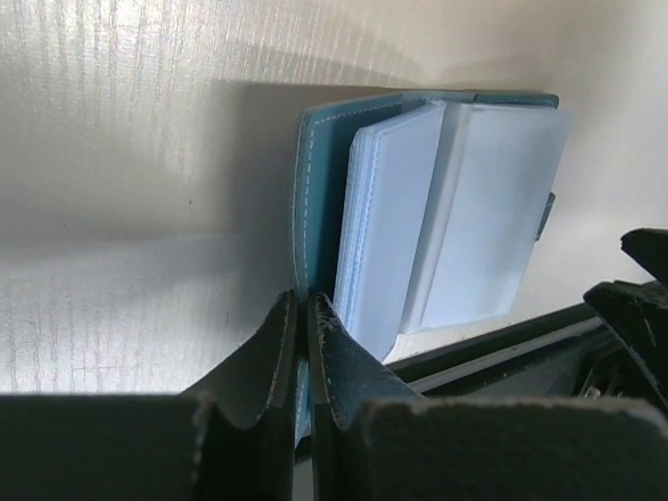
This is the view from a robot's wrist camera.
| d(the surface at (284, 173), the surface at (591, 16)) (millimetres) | 162 |
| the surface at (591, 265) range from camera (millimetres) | 348 |
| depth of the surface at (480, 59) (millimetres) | 190 |
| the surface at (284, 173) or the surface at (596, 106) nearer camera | surface at (284, 173) |
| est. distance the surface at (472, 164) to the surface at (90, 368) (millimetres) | 138 |
